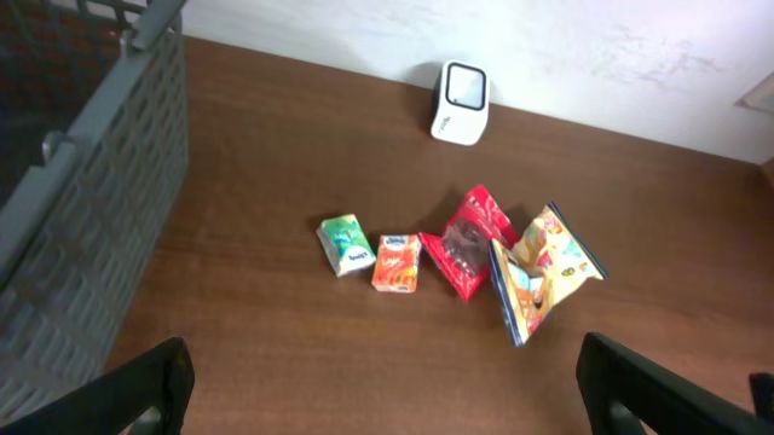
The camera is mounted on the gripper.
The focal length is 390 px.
(1) If the camera can't move and both are equally far away, which of the white barcode scanner or the small orange packet near x=396, y=271 would need a more telephoto setting to fill the picture?
Solution: The small orange packet.
(2) Is a small cleared corner of the counter enough for the small orange packet near x=396, y=271 if it's enough for the white barcode scanner?
Solution: Yes.
